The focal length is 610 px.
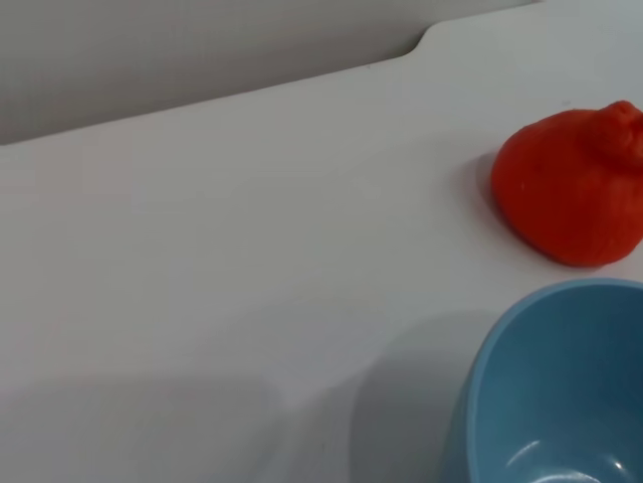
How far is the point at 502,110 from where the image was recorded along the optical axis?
39.7 cm

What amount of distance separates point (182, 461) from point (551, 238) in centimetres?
20.4

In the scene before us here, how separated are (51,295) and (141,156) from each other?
3.41 inches

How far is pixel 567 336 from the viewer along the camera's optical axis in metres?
0.226

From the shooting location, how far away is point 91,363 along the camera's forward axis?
23.3 cm

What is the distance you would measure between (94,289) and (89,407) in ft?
0.165

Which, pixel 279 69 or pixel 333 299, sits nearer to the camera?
pixel 333 299

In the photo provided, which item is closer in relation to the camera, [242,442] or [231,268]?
[242,442]

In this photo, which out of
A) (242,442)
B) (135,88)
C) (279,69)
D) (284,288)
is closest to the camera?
(242,442)

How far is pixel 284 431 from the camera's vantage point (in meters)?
0.234

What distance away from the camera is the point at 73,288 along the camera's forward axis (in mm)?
250

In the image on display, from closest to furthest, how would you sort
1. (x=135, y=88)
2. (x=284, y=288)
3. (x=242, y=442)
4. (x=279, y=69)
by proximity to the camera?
(x=242, y=442) < (x=284, y=288) < (x=135, y=88) < (x=279, y=69)

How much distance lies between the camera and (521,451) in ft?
0.803

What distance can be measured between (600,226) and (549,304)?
0.352ft

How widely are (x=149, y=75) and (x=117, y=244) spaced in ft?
0.364

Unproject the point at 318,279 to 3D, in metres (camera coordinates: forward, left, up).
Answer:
(0.281, -0.002, -0.016)

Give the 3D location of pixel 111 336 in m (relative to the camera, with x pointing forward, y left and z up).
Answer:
(0.241, 0.080, -0.036)

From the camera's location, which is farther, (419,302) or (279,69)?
(279,69)

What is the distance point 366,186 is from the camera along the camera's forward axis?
325 millimetres

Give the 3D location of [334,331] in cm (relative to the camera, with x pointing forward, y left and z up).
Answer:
(26.6, -0.8, -3.8)

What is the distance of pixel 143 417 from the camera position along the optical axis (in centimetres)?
22.5

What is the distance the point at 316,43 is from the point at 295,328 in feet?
0.673

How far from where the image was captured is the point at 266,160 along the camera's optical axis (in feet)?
1.051
